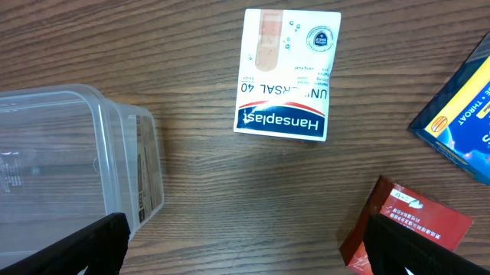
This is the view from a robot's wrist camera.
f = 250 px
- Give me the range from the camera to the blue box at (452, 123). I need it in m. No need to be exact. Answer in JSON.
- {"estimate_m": 0.20}
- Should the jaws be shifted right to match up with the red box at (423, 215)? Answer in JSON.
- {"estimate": true}
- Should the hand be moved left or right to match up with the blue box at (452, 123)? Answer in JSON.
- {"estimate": "right"}
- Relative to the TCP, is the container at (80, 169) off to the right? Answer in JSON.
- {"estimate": false}
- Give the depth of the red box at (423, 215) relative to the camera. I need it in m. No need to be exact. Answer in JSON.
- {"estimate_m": 0.21}
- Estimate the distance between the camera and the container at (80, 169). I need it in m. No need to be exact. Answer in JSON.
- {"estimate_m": 0.28}
